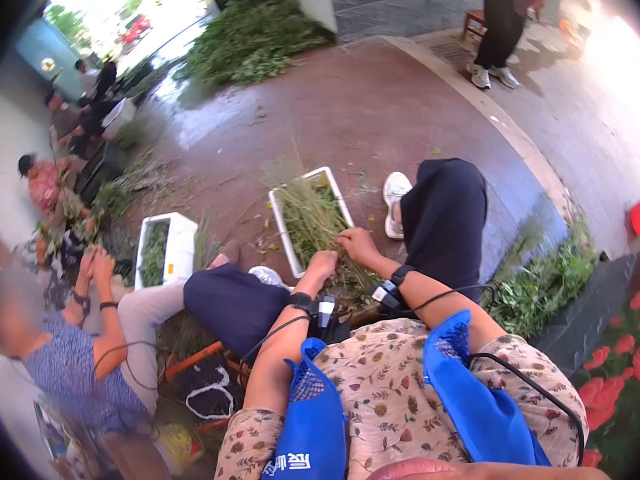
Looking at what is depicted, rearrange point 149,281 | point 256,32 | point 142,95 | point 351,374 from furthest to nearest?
point 142,95, point 256,32, point 149,281, point 351,374

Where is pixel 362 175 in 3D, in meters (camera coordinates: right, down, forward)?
(0.171, -0.264, 0.967)

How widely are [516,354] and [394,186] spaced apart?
30.08 inches

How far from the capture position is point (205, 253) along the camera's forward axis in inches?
40.15

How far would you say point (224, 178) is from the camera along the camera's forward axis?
110.9 centimetres

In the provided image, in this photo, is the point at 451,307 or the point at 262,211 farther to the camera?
the point at 262,211

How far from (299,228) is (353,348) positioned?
0.52 m

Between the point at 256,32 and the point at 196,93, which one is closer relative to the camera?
the point at 256,32

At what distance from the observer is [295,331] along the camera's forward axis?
42.2 centimetres

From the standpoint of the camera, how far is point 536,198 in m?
0.77

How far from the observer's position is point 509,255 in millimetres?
752

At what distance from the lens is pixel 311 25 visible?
1132 mm

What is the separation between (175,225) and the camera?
89.6 cm

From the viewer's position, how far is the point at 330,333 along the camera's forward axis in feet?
1.42

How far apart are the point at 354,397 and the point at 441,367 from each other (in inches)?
4.07

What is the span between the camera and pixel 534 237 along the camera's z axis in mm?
735

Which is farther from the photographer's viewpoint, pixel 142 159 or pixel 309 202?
pixel 142 159

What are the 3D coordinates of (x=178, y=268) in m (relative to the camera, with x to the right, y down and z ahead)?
(-0.576, 0.117, 0.871)

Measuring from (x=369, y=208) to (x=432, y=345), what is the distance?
740 millimetres

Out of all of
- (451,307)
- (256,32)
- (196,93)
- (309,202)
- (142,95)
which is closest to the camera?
(451,307)

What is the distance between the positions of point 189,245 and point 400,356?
0.96 m

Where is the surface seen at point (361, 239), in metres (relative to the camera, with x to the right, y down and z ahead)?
(0.091, -0.001, 0.540)

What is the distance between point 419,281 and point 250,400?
357 mm
